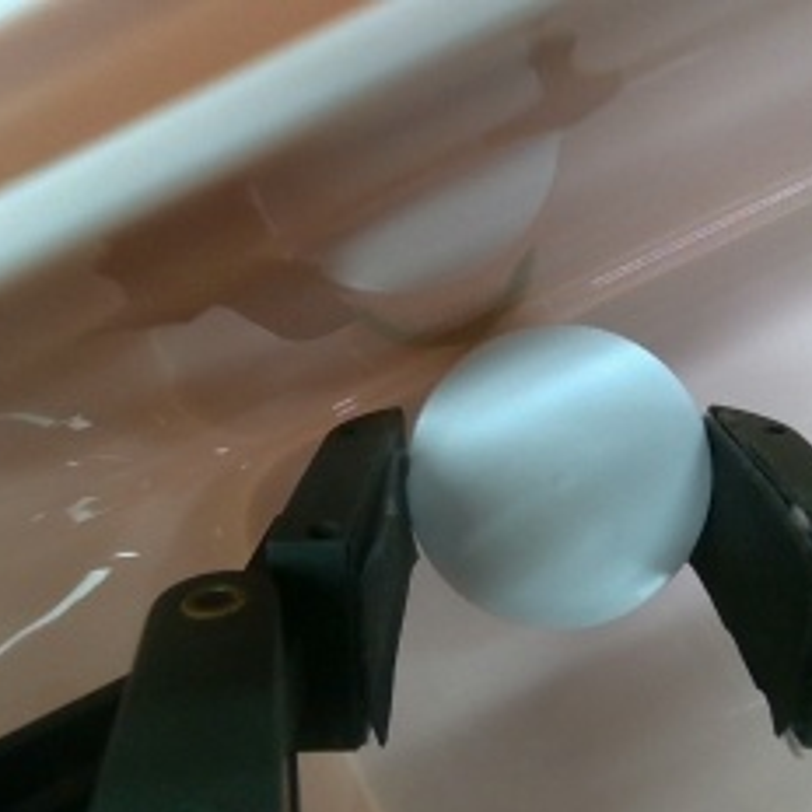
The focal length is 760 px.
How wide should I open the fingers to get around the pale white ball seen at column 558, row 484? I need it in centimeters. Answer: About 3.7 centimeters, judging by the image.
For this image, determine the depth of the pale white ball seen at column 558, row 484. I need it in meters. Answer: 0.094 meters from the camera.
